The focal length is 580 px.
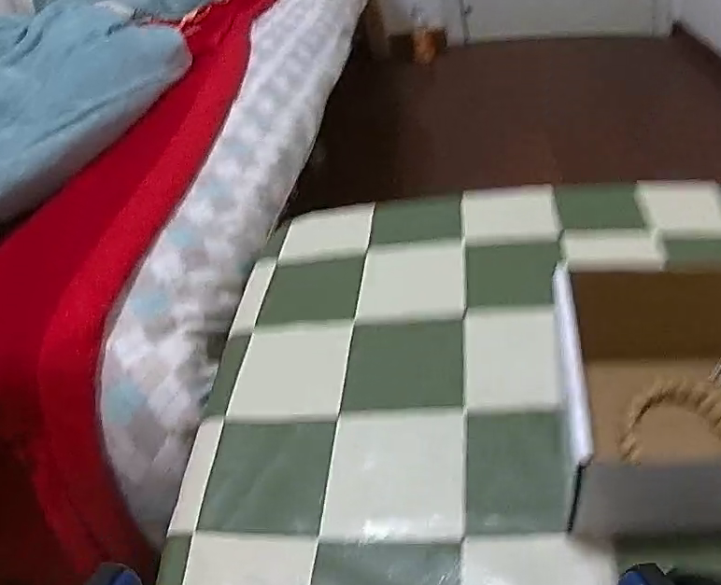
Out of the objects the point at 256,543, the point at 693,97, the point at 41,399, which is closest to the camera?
the point at 256,543

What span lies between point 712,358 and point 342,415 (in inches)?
9.23

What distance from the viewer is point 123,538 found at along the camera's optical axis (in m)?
0.418

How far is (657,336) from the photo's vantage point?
306 millimetres

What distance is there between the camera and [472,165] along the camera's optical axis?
1.403 meters

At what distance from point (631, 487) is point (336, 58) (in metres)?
0.998

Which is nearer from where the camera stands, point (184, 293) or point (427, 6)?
point (184, 293)

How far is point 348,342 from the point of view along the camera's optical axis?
15.17 inches

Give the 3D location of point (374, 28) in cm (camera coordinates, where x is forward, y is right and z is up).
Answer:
(212.6, 4.6, 106.6)

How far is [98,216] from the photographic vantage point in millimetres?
525

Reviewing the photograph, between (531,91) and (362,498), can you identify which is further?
(531,91)

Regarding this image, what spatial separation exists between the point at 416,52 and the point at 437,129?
2.305 ft

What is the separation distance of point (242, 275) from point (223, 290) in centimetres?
3.3

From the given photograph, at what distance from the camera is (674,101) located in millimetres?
1532

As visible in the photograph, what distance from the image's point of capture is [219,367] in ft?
1.304

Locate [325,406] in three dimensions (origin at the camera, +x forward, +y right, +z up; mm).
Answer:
(348, -22, -70)

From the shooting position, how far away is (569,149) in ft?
4.526

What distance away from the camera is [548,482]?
27.5 centimetres

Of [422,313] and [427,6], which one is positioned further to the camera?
[427,6]

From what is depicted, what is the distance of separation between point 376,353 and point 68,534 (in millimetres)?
327

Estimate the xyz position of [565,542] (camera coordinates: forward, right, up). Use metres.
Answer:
(0.247, 0.101, -0.119)

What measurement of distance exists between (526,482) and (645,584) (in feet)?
0.658

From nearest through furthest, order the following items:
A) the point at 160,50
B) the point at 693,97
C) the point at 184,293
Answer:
the point at 184,293, the point at 160,50, the point at 693,97
